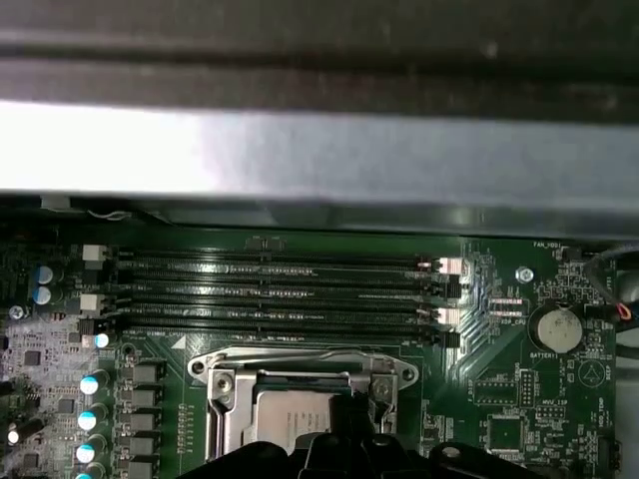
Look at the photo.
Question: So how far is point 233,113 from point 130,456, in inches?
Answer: 7.6 in

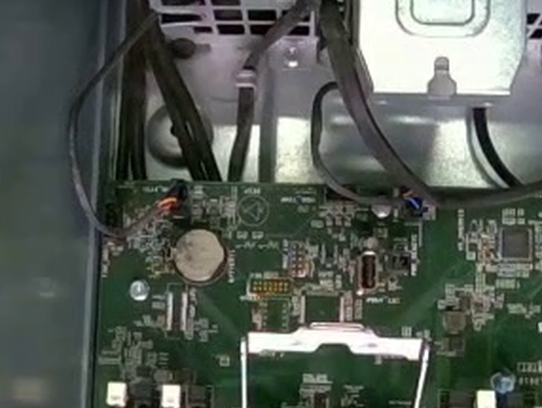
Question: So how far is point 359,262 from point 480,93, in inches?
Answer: 3.6 in

